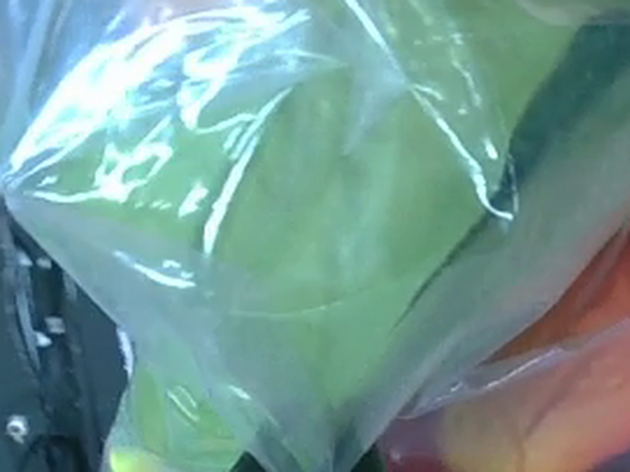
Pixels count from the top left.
Distance from the surface at (391, 161) to the surface at (10, 317)?
A. 3.4 inches B. 12.7 inches C. 1.7 inches D. 6.6 inches
Answer: B. 12.7 inches
What's the range from the camera to the surface at (61, 19)?
A. 5.8 inches B. 4.1 inches
Answer: A. 5.8 inches
In three-dimensional space, how far apart are the surface at (352, 133) and the surface at (312, 470)?
A. 2.5 inches B. 1.7 inches
Answer: B. 1.7 inches
Camera-wise, the surface at (10, 317) or the surface at (145, 238), which is closer?
A. the surface at (10, 317) B. the surface at (145, 238)
Answer: B. the surface at (145, 238)
How much distance separates the camera from the surface at (312, 470)?
A. 4.4 inches B. 9.0 inches
Answer: A. 4.4 inches
need distance the surface at (145, 238) to the surface at (75, 131)
Answer: 0.9 inches
Work out whether the surface at (75, 131) or the surface at (391, 161) is the more distant one.
A. the surface at (75, 131) B. the surface at (391, 161)
Answer: A. the surface at (75, 131)
